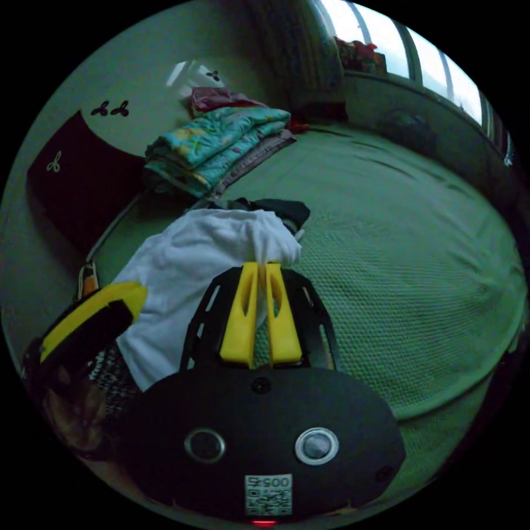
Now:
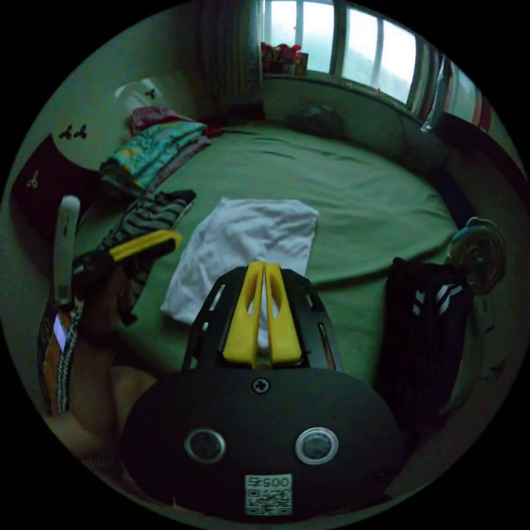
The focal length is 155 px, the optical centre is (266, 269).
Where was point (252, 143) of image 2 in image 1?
[352, 147]
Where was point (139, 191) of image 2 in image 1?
[201, 191]
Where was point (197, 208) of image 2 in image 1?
[315, 241]
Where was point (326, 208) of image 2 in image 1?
[472, 273]
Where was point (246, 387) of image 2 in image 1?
on the gripper
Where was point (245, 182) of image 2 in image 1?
[379, 206]
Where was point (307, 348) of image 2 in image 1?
on the gripper
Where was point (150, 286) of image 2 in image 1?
hidden
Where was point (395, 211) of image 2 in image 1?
out of view
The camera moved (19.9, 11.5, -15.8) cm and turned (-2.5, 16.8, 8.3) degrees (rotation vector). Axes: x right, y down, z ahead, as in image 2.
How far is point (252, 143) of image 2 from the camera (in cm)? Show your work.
Match in image 1: (352, 147)
Lens distortion: too large to triangulate
Depth ~ 64.5 cm
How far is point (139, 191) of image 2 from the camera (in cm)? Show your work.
Match in image 1: (201, 191)
Lens distortion: too large to triangulate
Depth ~ 41.7 cm
